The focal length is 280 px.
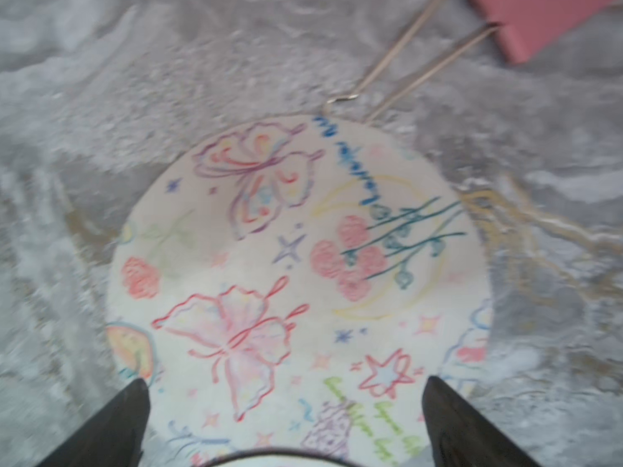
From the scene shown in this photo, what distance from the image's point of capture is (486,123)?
0.11m

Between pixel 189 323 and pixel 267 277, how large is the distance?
47 mm

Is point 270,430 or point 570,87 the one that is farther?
point 270,430

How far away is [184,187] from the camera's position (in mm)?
123

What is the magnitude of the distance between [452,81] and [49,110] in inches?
6.86

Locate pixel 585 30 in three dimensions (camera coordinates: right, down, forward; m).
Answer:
(0.096, -0.066, 0.107)

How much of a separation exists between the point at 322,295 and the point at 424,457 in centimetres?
9.3

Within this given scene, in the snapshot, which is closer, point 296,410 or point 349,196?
point 349,196

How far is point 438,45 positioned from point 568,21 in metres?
0.04

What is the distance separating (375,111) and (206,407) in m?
0.16

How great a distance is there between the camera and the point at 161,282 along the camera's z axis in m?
0.13

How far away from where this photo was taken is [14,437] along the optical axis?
15.7 centimetres

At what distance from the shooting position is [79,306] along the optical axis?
0.14 meters

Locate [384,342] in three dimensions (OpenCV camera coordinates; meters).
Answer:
(0.033, 0.047, 0.132)

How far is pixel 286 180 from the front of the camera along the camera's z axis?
4.75 inches

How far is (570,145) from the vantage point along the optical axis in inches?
4.52

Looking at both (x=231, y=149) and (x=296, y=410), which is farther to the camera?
(x=296, y=410)

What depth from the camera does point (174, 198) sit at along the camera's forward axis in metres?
0.12

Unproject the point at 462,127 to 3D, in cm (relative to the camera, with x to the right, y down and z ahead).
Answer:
(5.9, -3.9, 11.5)

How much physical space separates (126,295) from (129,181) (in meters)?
0.05

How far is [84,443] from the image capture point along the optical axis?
6.3cm
